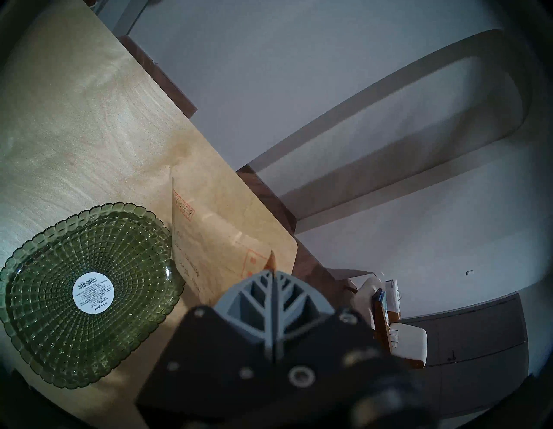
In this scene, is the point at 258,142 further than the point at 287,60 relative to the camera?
Yes

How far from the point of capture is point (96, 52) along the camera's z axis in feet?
0.847

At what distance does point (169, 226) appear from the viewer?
0.964ft

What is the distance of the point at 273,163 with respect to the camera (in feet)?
5.500

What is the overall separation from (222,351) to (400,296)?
3122 mm

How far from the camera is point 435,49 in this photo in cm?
79.4

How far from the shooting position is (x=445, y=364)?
2.002m

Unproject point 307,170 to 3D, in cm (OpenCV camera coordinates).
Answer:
(26.5, -34.7, 165.4)

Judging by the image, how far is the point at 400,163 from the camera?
1445 millimetres

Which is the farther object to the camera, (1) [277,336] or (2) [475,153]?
(2) [475,153]

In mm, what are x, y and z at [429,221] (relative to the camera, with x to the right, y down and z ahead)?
(1189, 56, 1482)

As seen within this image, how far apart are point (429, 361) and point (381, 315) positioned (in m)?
1.614

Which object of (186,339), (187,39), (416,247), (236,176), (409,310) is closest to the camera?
(186,339)

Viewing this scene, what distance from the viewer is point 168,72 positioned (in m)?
1.313

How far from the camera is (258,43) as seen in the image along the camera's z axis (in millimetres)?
1108

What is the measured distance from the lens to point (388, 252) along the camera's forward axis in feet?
5.911

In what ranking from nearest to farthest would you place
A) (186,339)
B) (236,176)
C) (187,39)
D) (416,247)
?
(186,339) < (236,176) < (187,39) < (416,247)

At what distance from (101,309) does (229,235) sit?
0.592 ft

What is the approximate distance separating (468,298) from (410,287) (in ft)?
3.093

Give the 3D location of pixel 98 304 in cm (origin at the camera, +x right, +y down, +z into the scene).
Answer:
(-18.9, 9.8, 19.5)

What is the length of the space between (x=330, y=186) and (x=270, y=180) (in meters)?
0.506

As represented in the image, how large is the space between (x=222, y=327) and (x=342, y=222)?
1.718 metres
